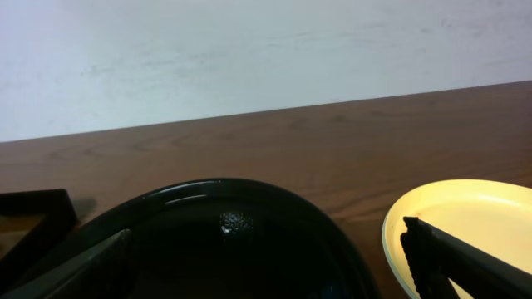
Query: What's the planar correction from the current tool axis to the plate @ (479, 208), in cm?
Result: right 23.6 centimeters / down 11.1 centimeters
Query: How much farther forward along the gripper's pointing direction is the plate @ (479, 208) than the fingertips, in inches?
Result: approx. 6.7 inches
